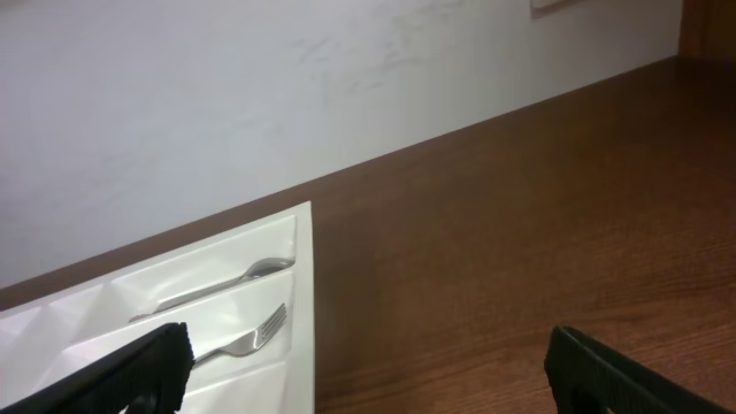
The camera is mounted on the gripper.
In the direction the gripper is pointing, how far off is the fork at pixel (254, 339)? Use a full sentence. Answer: The fingertips would come level with the fork at pixel (254, 339) after a forward move of 19.2 centimeters.
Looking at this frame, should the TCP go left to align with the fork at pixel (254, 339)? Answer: Yes
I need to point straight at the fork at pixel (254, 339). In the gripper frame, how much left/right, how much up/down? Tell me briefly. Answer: You'd move 10.4 centimeters left and 18.7 centimeters down.
